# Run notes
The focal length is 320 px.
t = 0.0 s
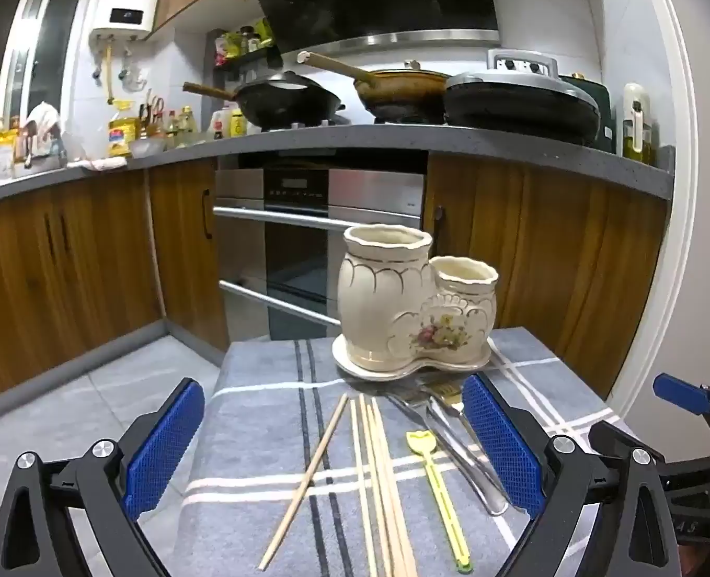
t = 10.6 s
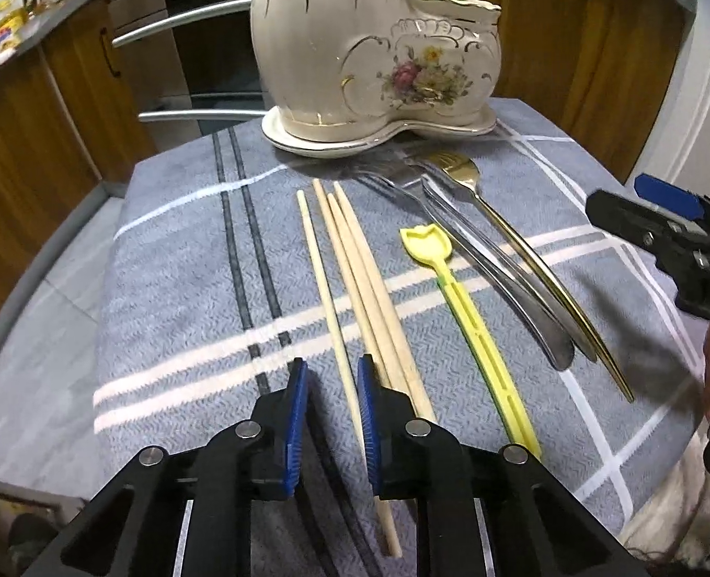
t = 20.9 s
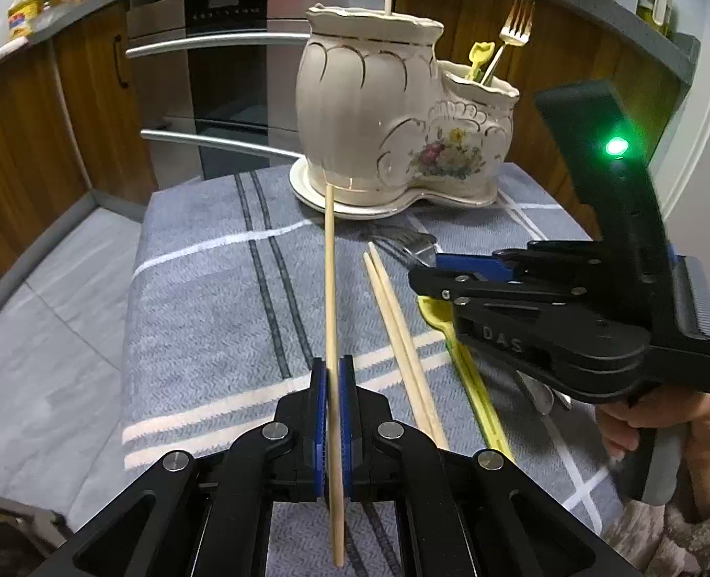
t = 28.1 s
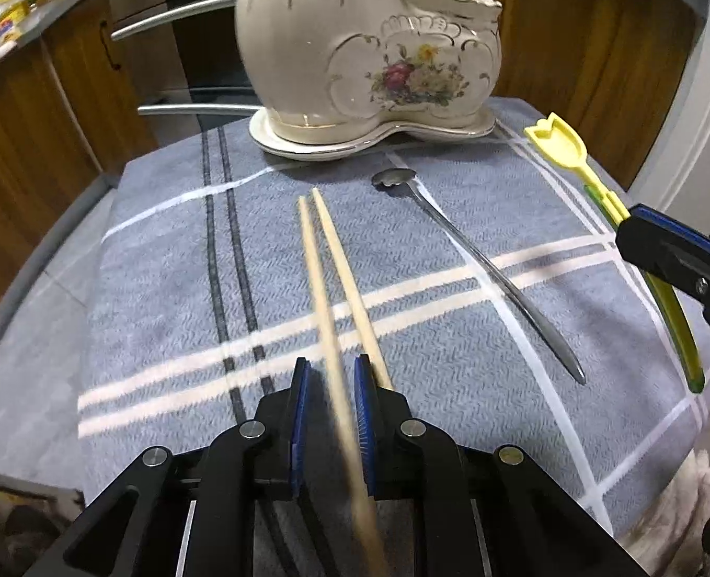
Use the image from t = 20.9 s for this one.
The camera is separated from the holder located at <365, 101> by 156 mm.
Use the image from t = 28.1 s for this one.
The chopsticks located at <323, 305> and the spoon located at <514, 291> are 97 mm apart.
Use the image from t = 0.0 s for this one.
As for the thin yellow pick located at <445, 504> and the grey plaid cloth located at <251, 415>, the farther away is the grey plaid cloth.
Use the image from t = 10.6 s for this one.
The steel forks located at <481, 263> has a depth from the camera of 154 mm.
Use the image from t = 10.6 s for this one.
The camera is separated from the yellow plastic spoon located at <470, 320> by 138 mm.
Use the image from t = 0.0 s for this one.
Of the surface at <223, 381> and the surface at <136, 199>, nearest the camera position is the surface at <223, 381>.
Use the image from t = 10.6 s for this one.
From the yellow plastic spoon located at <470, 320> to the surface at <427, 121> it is 150 mm.
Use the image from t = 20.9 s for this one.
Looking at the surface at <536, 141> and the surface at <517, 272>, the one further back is the surface at <536, 141>.
